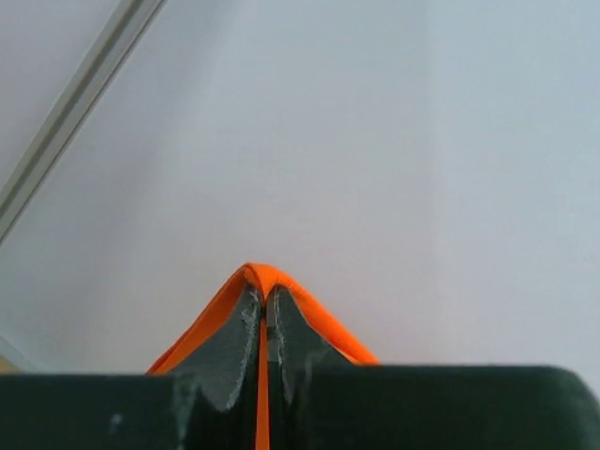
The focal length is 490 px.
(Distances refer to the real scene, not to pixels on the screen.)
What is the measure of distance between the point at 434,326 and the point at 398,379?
621mm

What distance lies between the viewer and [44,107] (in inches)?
21.63

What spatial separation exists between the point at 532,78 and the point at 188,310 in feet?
1.640

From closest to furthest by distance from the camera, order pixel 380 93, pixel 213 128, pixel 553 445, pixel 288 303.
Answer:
pixel 553 445
pixel 288 303
pixel 380 93
pixel 213 128

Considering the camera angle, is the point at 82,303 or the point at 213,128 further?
the point at 82,303

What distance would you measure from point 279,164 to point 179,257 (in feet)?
0.618

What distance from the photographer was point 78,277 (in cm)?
68.3

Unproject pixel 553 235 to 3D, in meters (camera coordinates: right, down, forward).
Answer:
(0.284, 0.012, 0.563)

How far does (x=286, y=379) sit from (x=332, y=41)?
0.505 metres

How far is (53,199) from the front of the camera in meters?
0.649

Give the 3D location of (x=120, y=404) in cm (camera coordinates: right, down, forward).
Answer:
(-1.2, 1.2, 3.2)

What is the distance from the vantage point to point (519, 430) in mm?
32

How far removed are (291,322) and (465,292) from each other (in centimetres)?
53.2

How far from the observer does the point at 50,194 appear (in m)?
0.647

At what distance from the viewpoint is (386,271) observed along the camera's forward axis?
60.8 centimetres

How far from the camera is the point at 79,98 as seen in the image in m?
0.578

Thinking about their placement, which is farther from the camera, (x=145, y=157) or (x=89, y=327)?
(x=89, y=327)

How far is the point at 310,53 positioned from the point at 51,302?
1.673 feet

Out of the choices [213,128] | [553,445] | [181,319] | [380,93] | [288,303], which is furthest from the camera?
[181,319]

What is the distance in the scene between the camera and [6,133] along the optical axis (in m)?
0.518

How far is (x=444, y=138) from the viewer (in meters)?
0.546

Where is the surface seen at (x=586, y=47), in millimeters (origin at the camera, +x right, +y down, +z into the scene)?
(282, -175, 497)

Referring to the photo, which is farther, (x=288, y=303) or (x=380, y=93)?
(x=380, y=93)
